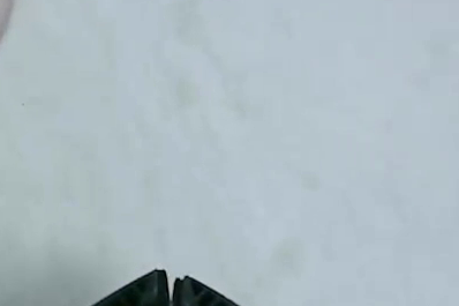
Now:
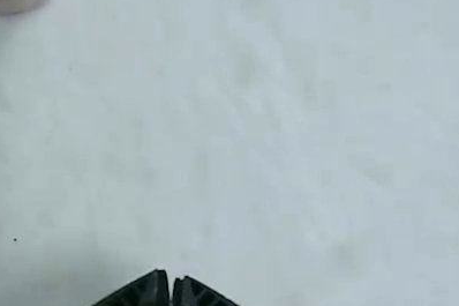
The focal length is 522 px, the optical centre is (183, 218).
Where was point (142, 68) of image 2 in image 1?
[89, 99]
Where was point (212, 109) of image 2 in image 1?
[157, 132]
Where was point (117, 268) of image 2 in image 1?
[79, 286]
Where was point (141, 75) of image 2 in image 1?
[89, 106]
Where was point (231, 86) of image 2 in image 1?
[172, 109]
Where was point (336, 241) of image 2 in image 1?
[277, 245]
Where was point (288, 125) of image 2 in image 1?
[227, 141]
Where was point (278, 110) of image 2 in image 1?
[217, 128]
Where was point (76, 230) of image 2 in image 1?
[39, 253]
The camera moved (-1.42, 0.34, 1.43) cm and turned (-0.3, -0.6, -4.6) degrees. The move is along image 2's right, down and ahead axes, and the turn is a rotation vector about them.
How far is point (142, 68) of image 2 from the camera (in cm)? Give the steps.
In image 1: (89, 99)
Lens distortion: small
Without the rotation = (89, 99) rotated by (0.3, 0.6, 4.6) degrees = (104, 89)
Disparity in x = 104 - 142 = -38 px
Pixels from centre = 104 - 183 = -79 px
Depth = (focal length * move right - pixels from centre * move ahead) / disparity = (522 * (-1.42) - (-79) * 1.43) / (-38) = (-741.24 - (-112.97)) / (-38) = -628.27 / (-38) = 16.5 cm
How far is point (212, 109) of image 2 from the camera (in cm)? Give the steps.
In image 1: (157, 132)
Lens distortion: small
Without the rotation = (157, 132) rotated by (0.3, 0.6, 4.6) degrees = (170, 128)
Disparity in x = 170 - 212 = -42 px
Pixels from centre = 170 - 183 = -13 px
Depth = (focal length * move right - pixels from centre * move ahead) / disparity = (522 * (-1.42) - (-13) * 1.43) / (-42) = (-741.24 - (-18.59)) / (-42) = -722.65 / (-42) = 17.2 cm
